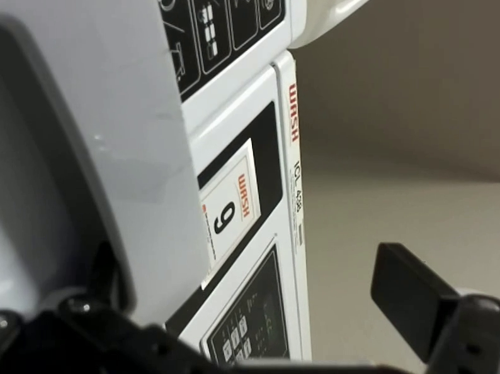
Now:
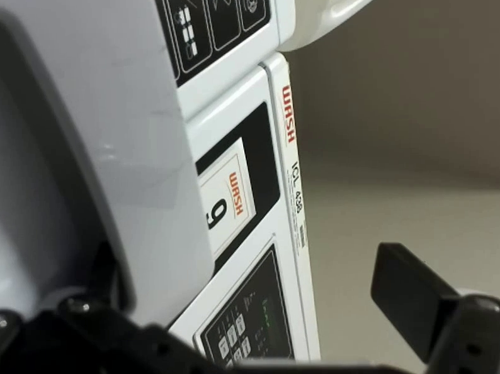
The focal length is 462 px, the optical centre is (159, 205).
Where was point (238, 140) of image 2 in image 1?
[248, 141]
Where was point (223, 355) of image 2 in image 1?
[227, 358]
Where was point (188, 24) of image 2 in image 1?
[210, 23]
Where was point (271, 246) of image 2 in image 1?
[273, 246]
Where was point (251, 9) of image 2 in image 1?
[268, 6]
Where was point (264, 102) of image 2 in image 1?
[272, 102]
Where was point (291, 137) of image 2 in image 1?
[295, 137]
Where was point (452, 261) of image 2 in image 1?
[428, 252]
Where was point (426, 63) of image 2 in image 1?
[406, 57]
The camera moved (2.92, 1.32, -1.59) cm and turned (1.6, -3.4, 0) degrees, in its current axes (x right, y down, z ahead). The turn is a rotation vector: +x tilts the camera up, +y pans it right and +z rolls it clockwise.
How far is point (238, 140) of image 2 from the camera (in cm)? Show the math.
Match in image 1: (248, 141)
Lens distortion: small
Without the rotation = (248, 141) rotated by (-1.6, 3.4, 0) degrees = (276, 153)
Disparity in x = 276 - 238 = 38 px
Pixels from centre = 276 - 159 = 117 px
Depth = (focal length * move right - pixels from centre * move ahead) / disparity = (462 * 2.92 - 117 * (-1.59)) / 38 = (1349.04 - (-186.03)) / 38 = 1535.07 / 38 = 40.4 cm
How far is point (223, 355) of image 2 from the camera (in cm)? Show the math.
Match in image 1: (227, 358)
Lens distortion: small
Without the rotation = (227, 358) rotated by (-1.6, 3.4, 0) degrees = (256, 374)
Disparity in x = 256 - 223 = 33 px
Pixels from centre = 256 - 159 = 97 px
Depth = (focal length * move right - pixels from centre * move ahead) / disparity = (462 * 2.92 - 97 * (-1.59)) / 33 = (1349.04 - (-154.23)) / 33 = 1503.27 / 33 = 45.6 cm
